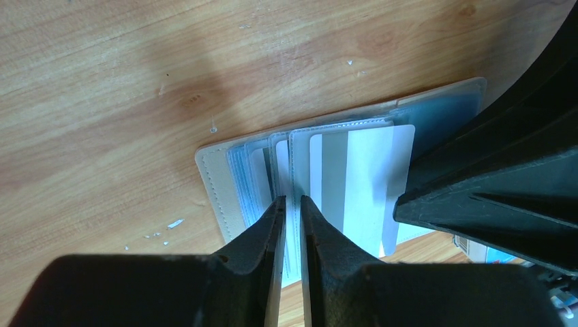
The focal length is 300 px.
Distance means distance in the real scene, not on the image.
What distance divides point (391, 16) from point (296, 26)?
0.045 metres

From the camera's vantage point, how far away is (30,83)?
102 mm

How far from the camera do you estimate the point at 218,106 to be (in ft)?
0.414

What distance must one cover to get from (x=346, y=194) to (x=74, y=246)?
0.135 metres

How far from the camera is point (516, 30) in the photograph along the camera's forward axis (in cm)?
15.4

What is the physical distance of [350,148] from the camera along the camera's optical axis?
5.71 inches

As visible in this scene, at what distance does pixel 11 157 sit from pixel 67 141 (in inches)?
0.79

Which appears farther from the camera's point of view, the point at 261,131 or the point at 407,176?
the point at 407,176

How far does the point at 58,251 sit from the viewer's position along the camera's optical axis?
0.136 m

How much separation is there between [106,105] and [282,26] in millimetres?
75

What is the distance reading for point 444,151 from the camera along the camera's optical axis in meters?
0.153

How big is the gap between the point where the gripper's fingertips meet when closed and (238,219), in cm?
3.1

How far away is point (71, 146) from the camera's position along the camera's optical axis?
0.381 feet

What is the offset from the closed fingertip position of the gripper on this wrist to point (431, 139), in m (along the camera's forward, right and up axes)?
(0.016, 0.079, 0.033)

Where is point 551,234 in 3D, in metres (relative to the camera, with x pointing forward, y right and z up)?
(0.132, 0.116, -0.031)

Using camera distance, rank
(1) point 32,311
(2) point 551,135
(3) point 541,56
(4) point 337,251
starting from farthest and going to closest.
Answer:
(3) point 541,56 > (2) point 551,135 > (4) point 337,251 > (1) point 32,311

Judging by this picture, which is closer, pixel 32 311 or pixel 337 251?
pixel 32 311

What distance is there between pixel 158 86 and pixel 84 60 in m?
0.025

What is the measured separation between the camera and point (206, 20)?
0.109 metres

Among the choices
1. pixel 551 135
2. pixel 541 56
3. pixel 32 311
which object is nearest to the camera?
pixel 32 311

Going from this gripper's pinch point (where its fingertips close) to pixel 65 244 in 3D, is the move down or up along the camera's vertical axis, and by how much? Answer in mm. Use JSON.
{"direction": "down", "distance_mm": 19}

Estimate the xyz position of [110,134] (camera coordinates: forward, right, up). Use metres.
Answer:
(0.118, -0.075, 0.013)

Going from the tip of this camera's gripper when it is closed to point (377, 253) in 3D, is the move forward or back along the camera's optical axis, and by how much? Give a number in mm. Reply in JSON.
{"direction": "forward", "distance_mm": 33}

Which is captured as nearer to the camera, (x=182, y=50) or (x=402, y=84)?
(x=182, y=50)

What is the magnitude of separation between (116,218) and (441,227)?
0.156 meters

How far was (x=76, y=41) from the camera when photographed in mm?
100

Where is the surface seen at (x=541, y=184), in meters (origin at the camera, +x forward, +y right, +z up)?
(0.119, 0.101, -0.007)
